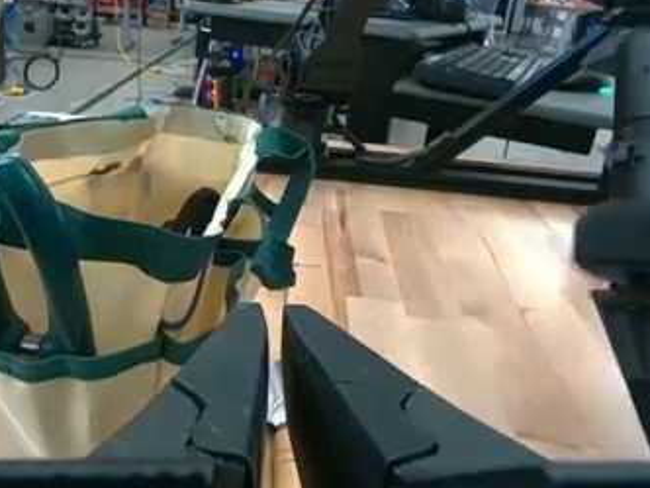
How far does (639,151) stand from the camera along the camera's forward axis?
12.95 inches

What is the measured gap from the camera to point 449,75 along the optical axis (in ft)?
3.60

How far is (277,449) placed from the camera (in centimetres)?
34.2

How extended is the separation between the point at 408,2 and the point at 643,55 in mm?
1049

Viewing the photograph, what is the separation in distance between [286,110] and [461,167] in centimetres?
25.3

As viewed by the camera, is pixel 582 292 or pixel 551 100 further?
pixel 551 100

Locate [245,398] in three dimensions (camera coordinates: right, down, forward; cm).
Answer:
(-0.9, 1.7, 7.2)

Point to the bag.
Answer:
(106, 285)

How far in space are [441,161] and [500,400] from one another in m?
0.44

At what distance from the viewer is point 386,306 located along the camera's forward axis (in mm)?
507

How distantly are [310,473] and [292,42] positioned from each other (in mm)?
643

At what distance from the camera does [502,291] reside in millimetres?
562

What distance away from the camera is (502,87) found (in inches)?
41.71

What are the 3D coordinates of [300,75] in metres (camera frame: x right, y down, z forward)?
(-0.029, -0.182, 0.682)

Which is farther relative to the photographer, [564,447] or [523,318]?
[523,318]

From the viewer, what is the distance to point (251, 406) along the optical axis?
0.234 feet

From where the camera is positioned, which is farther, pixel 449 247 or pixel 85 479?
pixel 449 247

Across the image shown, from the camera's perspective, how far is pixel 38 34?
12.634 ft
